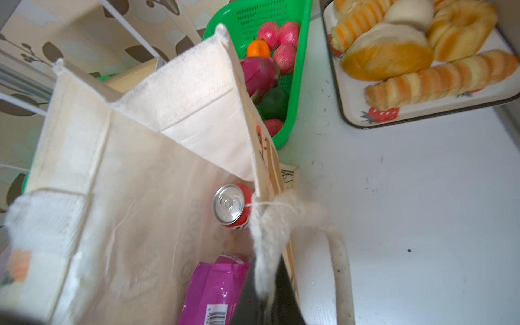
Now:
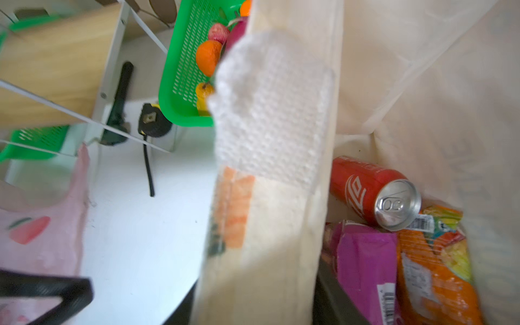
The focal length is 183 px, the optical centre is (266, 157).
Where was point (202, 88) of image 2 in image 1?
hidden
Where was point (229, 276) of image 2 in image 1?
moved
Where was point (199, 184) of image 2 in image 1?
hidden
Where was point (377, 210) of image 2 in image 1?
moved
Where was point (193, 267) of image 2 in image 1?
hidden
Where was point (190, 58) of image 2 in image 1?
hidden
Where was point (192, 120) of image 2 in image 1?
hidden
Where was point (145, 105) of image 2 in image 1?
hidden
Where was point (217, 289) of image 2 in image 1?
moved
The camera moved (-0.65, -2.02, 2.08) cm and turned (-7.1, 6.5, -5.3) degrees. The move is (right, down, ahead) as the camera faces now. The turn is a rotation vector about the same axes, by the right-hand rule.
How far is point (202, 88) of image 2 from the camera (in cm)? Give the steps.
Same point in image 1: hidden, so can't triangulate
Depth by eye ≈ 31.6 cm
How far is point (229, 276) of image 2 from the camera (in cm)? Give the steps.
Same point in image 1: it moved, so can't triangulate
Depth by eye ≈ 5.1 cm
